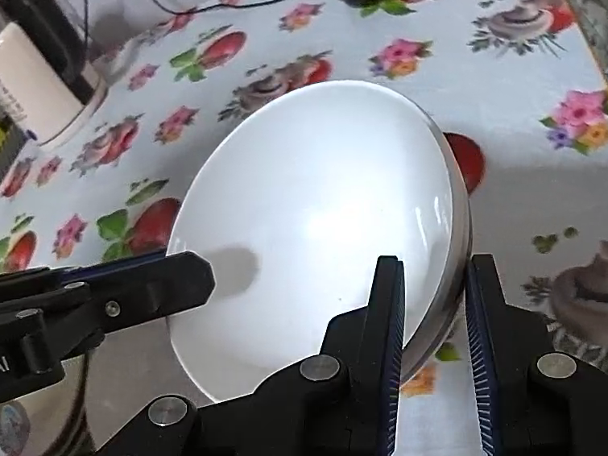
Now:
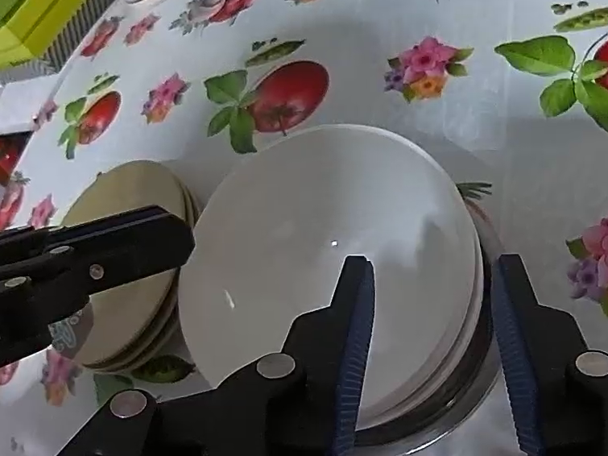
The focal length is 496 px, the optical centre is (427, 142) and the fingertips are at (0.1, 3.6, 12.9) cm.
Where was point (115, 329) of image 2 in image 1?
[45, 433]
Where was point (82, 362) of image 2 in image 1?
out of view
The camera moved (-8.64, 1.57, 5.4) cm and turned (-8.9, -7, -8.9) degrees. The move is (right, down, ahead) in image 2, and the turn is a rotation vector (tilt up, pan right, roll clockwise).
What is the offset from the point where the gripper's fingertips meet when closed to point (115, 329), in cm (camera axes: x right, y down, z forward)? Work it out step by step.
Same point in image 1: (45, 433)
Lens distortion: too large to triangulate
Depth ≈ 23.5 cm
Right of the camera ≈ -18.3 cm
Down from the camera ≈ 11.0 cm
From the fingertips = (right, down, depth) - fingertips = (-18.3, 11.0, 23.5) - (0.1, 3.6, 12.9) = (-18.4, 7.4, 10.6) cm
Is that point where the fingertips would close? no
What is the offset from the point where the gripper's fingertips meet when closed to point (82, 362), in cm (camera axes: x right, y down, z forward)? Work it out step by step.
Same point in image 1: out of view, so can't triangulate
Depth ≈ 22.4 cm
Right of the camera ≈ -20.8 cm
Down from the camera ≈ 13.2 cm
From the fingertips = (right, down, depth) - fingertips = (-20.8, 13.2, 22.4) - (0.1, 3.6, 12.9) = (-20.9, 9.6, 9.5) cm
Is that point where the fingertips would close? no
